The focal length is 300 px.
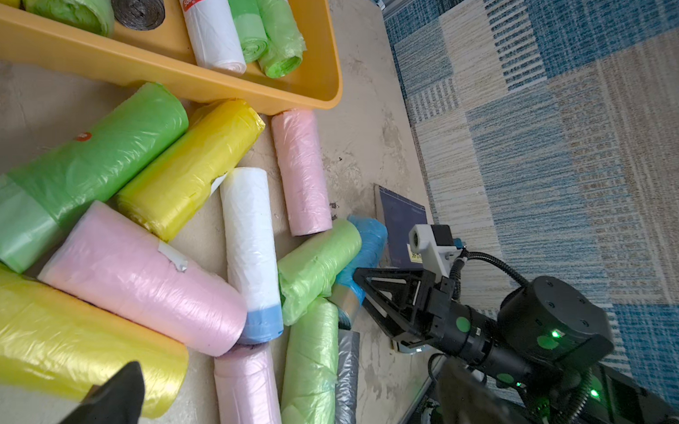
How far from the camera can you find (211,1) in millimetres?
250

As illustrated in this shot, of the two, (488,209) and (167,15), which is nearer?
(167,15)

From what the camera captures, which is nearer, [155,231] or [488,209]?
[155,231]

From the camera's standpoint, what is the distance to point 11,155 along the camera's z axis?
0.156m

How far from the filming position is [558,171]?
2.060 feet

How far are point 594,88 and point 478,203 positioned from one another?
259mm

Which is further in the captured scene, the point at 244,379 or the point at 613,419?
the point at 613,419

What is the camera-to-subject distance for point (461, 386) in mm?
92

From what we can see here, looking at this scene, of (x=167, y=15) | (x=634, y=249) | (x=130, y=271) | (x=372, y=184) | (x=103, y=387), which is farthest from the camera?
(x=634, y=249)

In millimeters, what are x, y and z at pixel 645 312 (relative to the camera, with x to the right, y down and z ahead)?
(507, 157, 598)

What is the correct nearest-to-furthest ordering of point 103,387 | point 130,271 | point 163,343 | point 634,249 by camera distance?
point 103,387
point 130,271
point 163,343
point 634,249

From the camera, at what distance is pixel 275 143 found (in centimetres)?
33.2

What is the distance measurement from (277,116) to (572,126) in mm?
564

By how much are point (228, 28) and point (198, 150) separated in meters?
0.121

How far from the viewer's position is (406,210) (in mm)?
579

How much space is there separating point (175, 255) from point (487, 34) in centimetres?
71.8

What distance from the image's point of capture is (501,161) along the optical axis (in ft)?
2.214

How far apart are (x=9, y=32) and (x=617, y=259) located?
0.822 metres

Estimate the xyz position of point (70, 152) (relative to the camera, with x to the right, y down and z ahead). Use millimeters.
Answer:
(-163, -34, 156)

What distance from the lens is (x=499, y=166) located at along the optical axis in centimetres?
67.9

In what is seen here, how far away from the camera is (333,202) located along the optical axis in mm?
417

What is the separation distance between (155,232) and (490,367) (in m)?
0.352

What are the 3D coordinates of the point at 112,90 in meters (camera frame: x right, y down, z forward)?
(-0.181, -0.091, 0.209)
